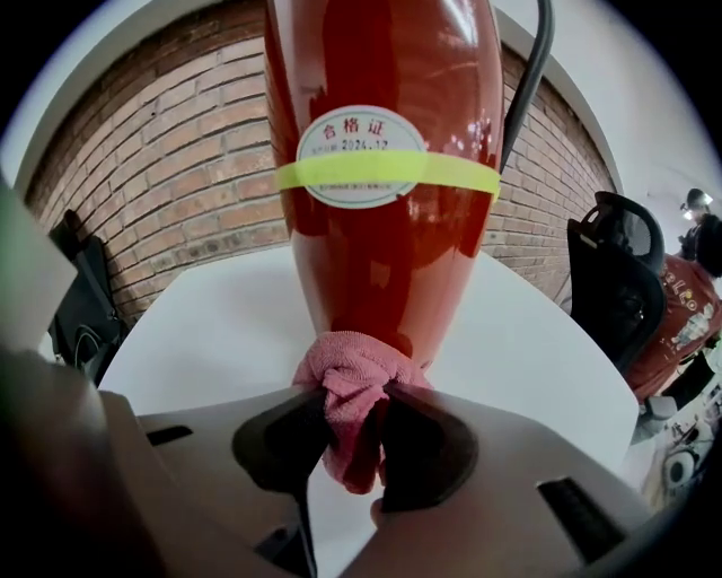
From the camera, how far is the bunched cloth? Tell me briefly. 8.4cm, roughly.
